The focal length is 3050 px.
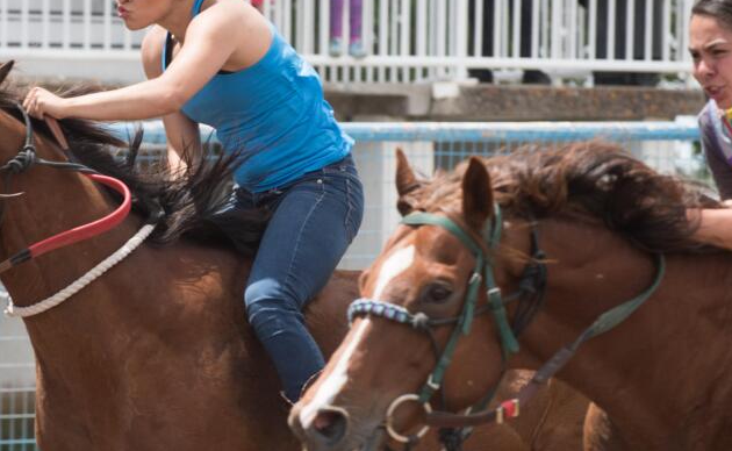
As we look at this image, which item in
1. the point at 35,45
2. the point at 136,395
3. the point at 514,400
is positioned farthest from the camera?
the point at 35,45

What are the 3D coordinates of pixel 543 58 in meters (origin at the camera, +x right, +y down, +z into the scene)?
(1.26, -1.19, 21.76)

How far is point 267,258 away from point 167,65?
38.6 inches

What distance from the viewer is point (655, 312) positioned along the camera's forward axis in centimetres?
758

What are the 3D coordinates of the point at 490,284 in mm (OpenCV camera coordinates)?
(290, 136, 7089)

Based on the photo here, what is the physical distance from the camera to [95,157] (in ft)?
31.4

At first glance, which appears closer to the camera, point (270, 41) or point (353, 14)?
point (270, 41)

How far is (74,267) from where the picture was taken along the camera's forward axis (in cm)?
911

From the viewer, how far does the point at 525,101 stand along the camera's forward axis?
2159 centimetres

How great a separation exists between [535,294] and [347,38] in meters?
13.9

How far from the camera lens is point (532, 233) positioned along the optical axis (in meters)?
7.30

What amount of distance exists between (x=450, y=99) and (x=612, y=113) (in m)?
1.28

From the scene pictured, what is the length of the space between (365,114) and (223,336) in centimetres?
1316

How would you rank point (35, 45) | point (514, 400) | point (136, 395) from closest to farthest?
point (514, 400) → point (136, 395) → point (35, 45)

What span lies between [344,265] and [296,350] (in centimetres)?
596

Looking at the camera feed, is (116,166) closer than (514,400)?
No

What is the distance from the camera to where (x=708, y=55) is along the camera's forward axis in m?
8.14

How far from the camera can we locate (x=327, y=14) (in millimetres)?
21012

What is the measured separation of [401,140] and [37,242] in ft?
16.8

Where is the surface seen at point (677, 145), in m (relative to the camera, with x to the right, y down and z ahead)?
(1.57, -0.40, 15.42)

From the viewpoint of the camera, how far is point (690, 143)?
15.5 m

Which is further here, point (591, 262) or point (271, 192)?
point (271, 192)

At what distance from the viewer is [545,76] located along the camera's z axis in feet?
74.4
